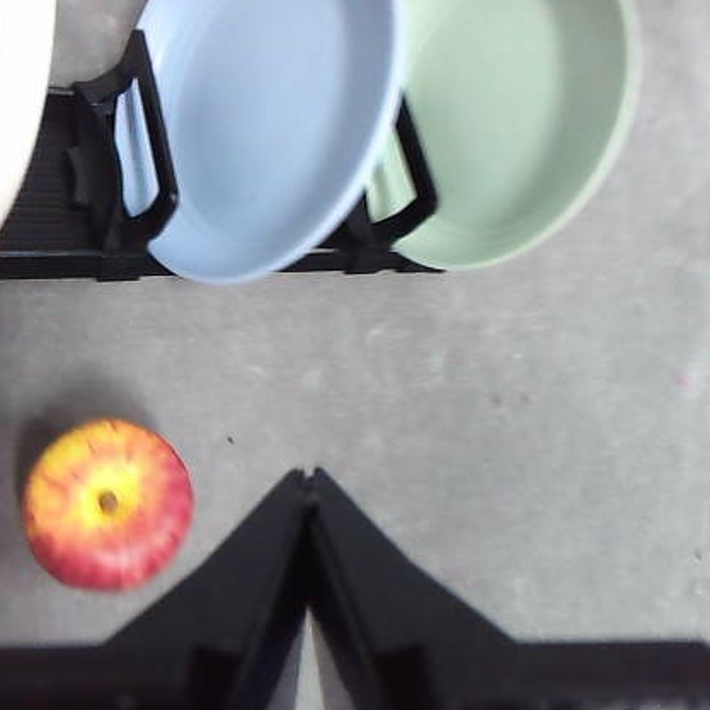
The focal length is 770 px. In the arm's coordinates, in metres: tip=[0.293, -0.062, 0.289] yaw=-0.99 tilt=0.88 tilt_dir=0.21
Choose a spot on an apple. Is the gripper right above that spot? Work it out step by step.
Apple: at (109, 498)
Where the gripper would land: (67, 646)
Error right in the image ≈ 0.003 m
Error up in the image ≈ 0.053 m
Image right, in the arm's axes = (cos(yaw), sin(yaw)) = (cos(-0.99), sin(-0.99)) = (0.549, -0.836)
Image up, in the arm's axes = (-sin(yaw), cos(yaw)) = (0.836, 0.549)
Move = error right × image right + error up × image up = 0.003 × (0.549, -0.836) + 0.053 × (0.836, 0.549) = (0.046, 0.027) m
Goal = tip + move = (0.293, -0.062) + (0.046, 0.027) = (0.339, -0.035) m
Distance to move = √(0.046² + 0.027²) = 0.053 m
Lined up (within 0.02 m)? 0.053 ≥ 0.02, so no
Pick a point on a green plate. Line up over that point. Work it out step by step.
Green plate: at (525, 63)
Where the gripper would land: (67, 646)
Error right in the image ≈ 0.204 m
Error up in the image ≈ 0.311 m
Image right, in the arm's axes = (cos(yaw), sin(yaw)) = (cos(-0.99), sin(-0.99)) = (0.549, -0.836)
Image up, in the arm's axes = (-sin(yaw), cos(yaw)) = (0.836, 0.549)
Move = error right × image right + error up × image up = 0.204 × (0.549, -0.836) + 0.311 × (0.836, 0.549) = (0.372, 0.000) m
Goal = tip + move = (0.293, -0.062) + (0.372, 0.000) = (0.665, -0.062) m
Distance to move = √(0.372² + 0.000²) = 0.372 m
Lined up already (within 0.02 m)? 0.372 ≥ 0.02, so no
